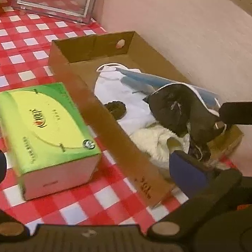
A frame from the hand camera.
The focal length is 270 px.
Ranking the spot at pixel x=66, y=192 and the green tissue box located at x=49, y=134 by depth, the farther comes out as the spot at pixel x=66, y=192.
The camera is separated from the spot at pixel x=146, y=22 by 56.5 cm.
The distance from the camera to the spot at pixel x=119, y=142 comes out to 37.7 cm.
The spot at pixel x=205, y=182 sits 10.7 cm from the camera.
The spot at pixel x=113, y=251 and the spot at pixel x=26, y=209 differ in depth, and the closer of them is the spot at pixel x=113, y=251.
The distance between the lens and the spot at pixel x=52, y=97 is 33.4 cm.
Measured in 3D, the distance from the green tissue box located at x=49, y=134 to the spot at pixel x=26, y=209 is 10.4 cm.
